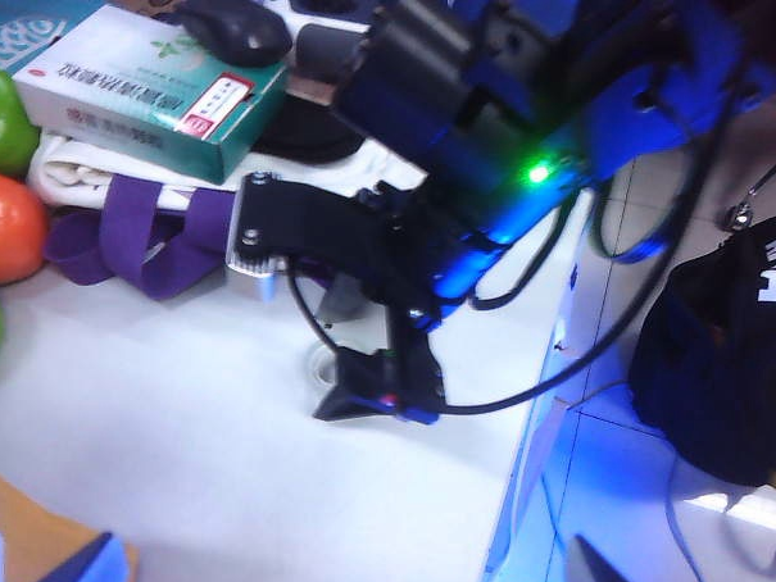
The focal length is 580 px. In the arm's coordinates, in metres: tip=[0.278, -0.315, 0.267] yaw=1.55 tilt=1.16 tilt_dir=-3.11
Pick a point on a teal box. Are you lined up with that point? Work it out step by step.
Teal box: pixel (127, 83)
Where the gripper would land if lowered straight down: below the image
Gap right in the image ~ -0.190 m
Gap up in the image ~ 0.327 m
Image right, in the arm's axes = (cos(yaw), sin(yaw)) = (cos(1.55), sin(1.55)) = (0.021, 1.000)
Image up, in the arm's axes = (-sin(yaw), cos(yaw)) = (-1.000, 0.021)
Move = gap right * image right + gap up * image up = -0.190 * (0.021, 1.000) + 0.327 * (-1.000, 0.021) = (-0.331, -0.183) m
Target = tip + move = (0.278, -0.315) + (-0.331, -0.183) = (-0.053, -0.498) m
Length of the move = sqrt((-0.331)**2 + (-0.183)**2) = 0.378 m
Lined up (within 0.02 m)? 0.378 >= 0.02, so no
